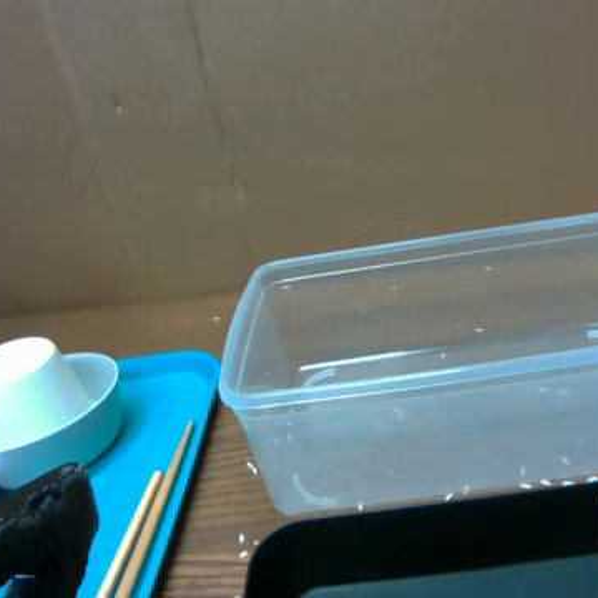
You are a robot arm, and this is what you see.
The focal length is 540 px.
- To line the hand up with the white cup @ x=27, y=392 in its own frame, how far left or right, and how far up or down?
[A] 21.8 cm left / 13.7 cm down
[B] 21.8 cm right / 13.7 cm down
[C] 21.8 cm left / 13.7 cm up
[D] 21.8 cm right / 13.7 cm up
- A
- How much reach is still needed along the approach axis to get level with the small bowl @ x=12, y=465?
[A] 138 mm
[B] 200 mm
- B
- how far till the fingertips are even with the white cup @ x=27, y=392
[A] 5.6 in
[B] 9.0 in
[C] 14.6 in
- B
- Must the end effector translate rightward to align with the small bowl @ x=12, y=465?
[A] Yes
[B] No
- B
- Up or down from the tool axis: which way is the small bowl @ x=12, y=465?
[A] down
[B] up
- A
